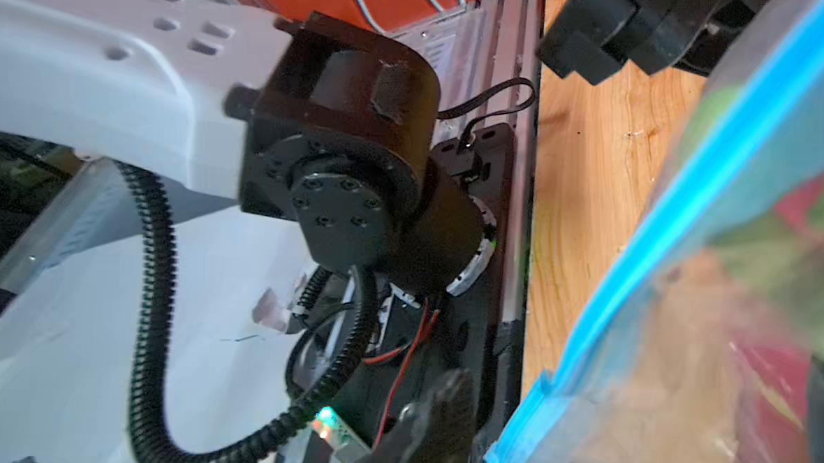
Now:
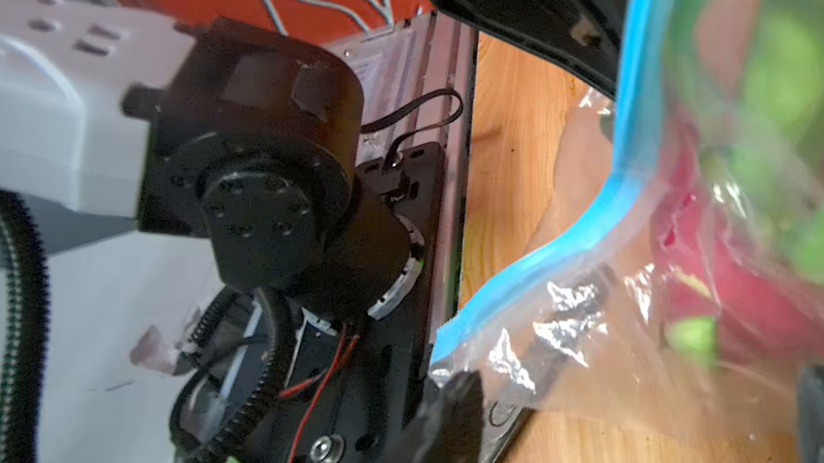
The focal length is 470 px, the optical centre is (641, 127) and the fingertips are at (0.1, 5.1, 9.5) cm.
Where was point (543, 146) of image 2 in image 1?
[608, 128]
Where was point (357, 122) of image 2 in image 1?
[433, 114]
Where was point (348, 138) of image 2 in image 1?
[422, 136]
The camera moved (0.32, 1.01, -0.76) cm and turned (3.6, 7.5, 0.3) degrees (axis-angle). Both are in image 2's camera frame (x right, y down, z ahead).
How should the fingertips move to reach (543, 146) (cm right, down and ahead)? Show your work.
Same point in image 1: (608, 128)
Lens distortion: small, but non-square pixels can throw off triangulation
Depth ≈ 34.4 cm
Right of the camera = (x - centre x) * depth / focal length = (543 - 641) * 34.4 / 470 = -7.2 cm
Down from the camera = (y - centre y) * depth / focal length = (146 - 127) * 34.4 / 470 = 1.4 cm
Offset = (right, down, depth) - fingertips = (-7.2, 1.4, 34.4) - (0.1, 5.1, 9.5) = (-7.3, -3.7, 24.9) cm
Between the fingers? no
